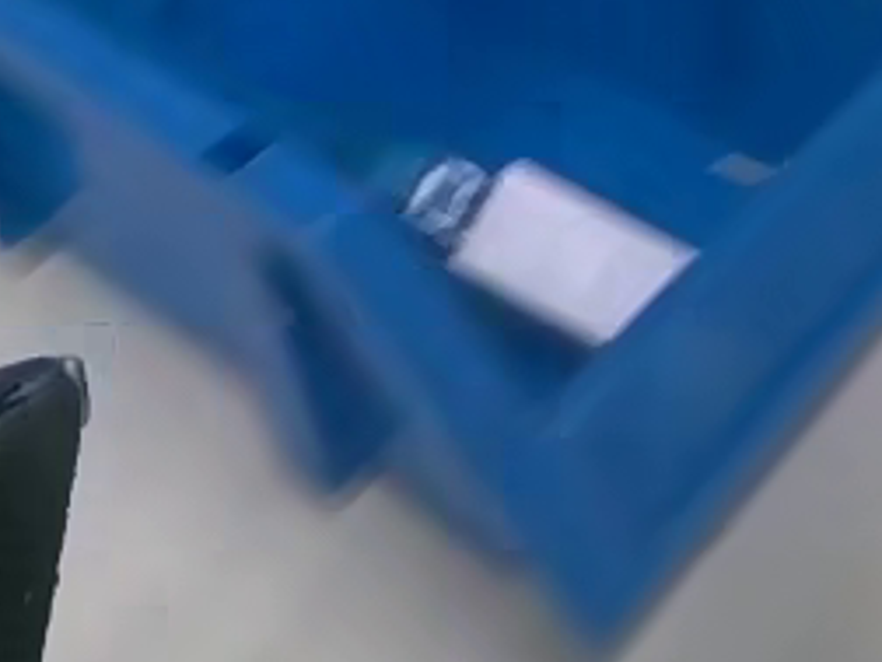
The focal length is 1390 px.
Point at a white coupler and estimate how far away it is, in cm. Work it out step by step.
Pixel: (575, 250)
Edges: (508, 302), (572, 185)
Apparent span = √((572 - 508)² + (302 - 185)²) = 133 px
Actual span ≈ 2.3 cm
Depth = focal length × actual span / apparent span = 1390 × 2.3 / 133 = 24.0 cm
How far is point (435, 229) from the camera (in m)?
0.248
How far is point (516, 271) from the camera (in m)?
0.235
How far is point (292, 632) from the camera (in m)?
0.214
